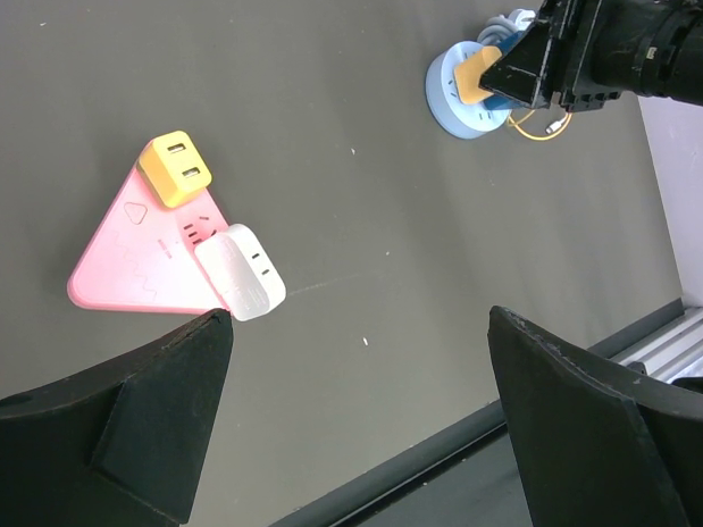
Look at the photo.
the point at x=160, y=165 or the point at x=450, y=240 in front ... The point at x=160, y=165
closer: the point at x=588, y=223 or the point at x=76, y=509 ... The point at x=76, y=509
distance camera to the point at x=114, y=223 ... 11.9 in
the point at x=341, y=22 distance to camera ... 17.4 in
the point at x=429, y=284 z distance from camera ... 18.5 in
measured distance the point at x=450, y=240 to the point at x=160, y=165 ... 12.1 in
